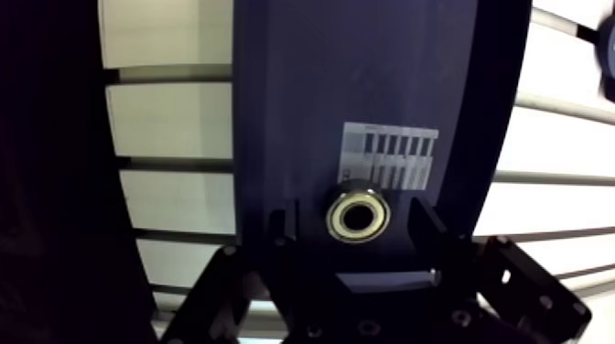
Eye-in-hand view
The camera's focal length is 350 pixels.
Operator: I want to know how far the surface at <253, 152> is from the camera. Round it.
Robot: approximately 0.16 m
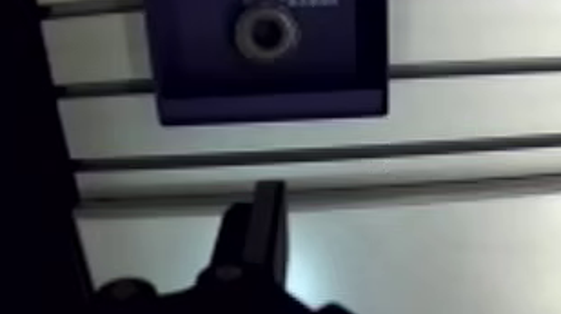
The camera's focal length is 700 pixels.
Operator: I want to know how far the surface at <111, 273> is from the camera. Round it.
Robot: approximately 0.45 m
